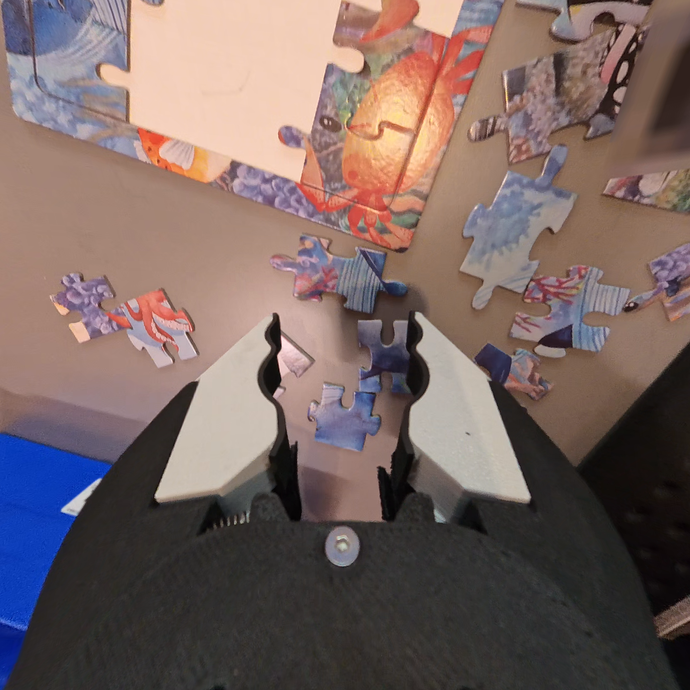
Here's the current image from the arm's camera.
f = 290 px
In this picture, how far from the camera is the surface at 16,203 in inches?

6.7 in

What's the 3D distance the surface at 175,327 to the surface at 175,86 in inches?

4.9 in

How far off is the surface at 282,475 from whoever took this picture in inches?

3.0 in

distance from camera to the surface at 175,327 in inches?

7.3 in

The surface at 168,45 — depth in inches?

5.2 in

